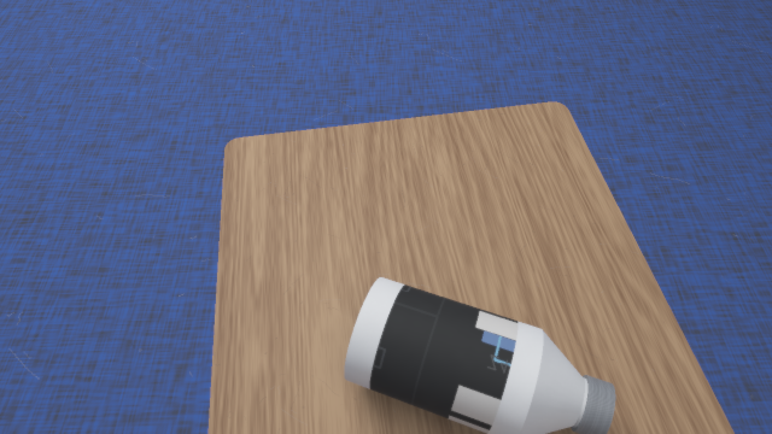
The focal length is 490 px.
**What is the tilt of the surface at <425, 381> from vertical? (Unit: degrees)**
40 degrees

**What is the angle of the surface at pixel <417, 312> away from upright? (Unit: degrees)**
77 degrees

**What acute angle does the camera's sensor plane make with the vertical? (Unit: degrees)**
56 degrees

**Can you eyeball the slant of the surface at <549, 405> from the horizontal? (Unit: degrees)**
46 degrees

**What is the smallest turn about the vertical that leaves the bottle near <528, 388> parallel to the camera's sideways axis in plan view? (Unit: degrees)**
20 degrees

